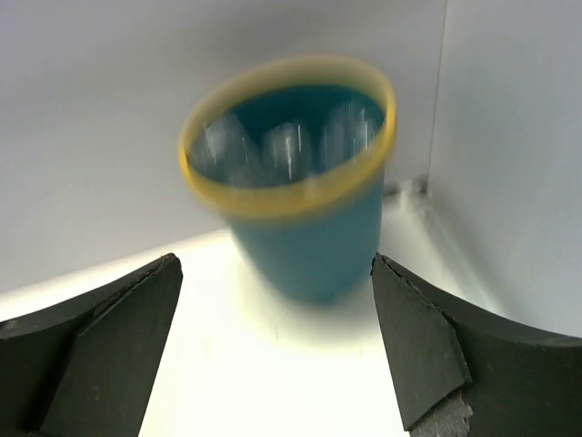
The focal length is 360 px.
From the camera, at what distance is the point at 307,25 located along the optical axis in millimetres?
447

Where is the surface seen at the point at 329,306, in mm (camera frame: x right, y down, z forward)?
(57, 123, 531)

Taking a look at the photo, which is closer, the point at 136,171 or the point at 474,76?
the point at 474,76

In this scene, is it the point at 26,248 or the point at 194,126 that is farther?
the point at 26,248

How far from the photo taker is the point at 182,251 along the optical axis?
0.662m

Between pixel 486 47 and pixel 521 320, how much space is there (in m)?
0.347

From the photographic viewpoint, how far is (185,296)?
1.971 ft

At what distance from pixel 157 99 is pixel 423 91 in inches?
15.58

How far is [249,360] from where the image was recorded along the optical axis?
0.509 m

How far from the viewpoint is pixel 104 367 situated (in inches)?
3.52

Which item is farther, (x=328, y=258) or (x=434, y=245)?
(x=434, y=245)

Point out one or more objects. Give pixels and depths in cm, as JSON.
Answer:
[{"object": "bin", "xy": [314, 237], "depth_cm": 38.2}]

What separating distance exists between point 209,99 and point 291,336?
35.1 cm

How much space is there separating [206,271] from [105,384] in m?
0.542

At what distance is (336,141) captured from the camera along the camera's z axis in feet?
1.488

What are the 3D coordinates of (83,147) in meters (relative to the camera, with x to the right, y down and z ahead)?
(-0.306, -0.112, 0.519)

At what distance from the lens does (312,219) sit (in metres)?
0.354

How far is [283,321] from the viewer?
533mm
